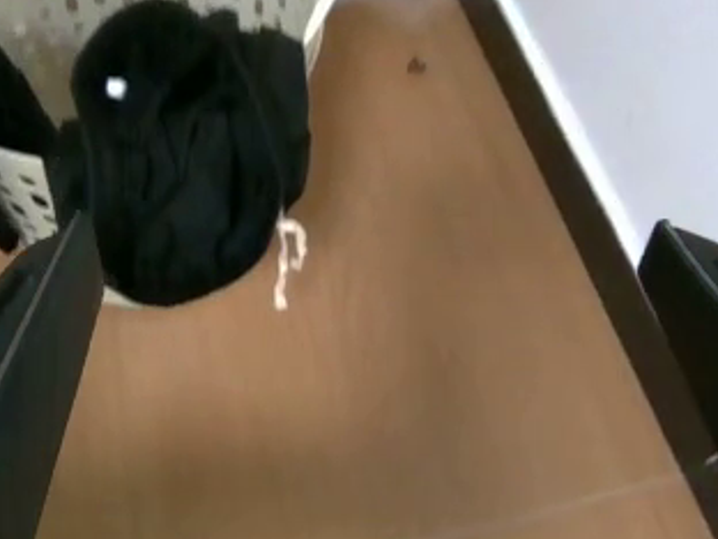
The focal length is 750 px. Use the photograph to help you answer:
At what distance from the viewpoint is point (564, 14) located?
0.926m

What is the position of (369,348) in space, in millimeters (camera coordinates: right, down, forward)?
(13, 92, 868)

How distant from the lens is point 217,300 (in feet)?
2.874

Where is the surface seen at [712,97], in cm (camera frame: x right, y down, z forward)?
(33.4, -16.2, 72.7)

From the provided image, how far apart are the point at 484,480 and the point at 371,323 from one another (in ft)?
0.708

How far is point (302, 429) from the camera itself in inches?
31.89

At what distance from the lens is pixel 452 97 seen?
1084 mm

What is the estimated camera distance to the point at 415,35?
3.750 feet

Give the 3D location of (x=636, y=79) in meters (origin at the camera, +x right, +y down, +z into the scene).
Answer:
(0.298, -0.203, 0.824)

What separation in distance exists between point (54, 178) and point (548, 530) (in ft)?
1.940

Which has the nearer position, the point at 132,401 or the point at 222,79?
the point at 222,79

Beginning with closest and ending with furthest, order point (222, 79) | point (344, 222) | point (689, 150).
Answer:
1. point (222, 79)
2. point (689, 150)
3. point (344, 222)

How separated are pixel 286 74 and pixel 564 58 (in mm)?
494

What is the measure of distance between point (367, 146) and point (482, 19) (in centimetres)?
26.4

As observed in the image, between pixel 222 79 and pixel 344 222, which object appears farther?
pixel 344 222

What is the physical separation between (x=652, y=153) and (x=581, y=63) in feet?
0.528

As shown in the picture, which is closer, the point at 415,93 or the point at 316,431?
the point at 316,431

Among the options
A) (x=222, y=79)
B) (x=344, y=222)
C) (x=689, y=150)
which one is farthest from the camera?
(x=344, y=222)

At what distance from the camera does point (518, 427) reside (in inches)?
33.05

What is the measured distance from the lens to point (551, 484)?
80.9cm

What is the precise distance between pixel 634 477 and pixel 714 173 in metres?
0.332

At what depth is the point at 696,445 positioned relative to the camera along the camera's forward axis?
809 millimetres

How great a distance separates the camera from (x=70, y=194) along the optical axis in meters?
0.557
